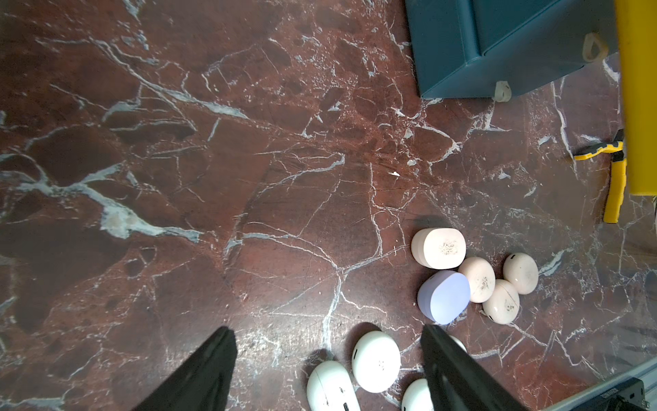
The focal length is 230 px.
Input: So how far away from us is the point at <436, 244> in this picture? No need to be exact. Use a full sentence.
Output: From the viewpoint of this photo, the point at <436, 244> is 24 centimeters away.
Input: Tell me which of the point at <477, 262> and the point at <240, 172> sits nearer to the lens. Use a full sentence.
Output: Of the point at <477, 262> and the point at <240, 172>, the camera is closer to the point at <240, 172>.
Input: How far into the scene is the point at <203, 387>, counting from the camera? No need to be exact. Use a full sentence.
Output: Seen from the camera, the point at <203, 387> lies at a depth of 7 centimeters.
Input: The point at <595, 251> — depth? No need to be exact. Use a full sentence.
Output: From the viewpoint of this photo, the point at <595, 251> is 39 centimeters away.
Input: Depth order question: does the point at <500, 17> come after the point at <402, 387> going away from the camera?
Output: no
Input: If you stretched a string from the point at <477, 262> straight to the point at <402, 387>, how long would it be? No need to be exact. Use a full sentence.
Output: The Euclidean distance from the point at <477, 262> to the point at <402, 387> measures 16 centimeters.
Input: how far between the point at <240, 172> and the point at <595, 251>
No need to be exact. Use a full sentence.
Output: A straight line from the point at <240, 172> to the point at <595, 251> would be 57 centimeters long.
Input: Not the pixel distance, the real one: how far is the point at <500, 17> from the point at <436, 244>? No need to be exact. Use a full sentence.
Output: As the crow flies, the point at <500, 17> to the point at <436, 244> is 19 centimeters.
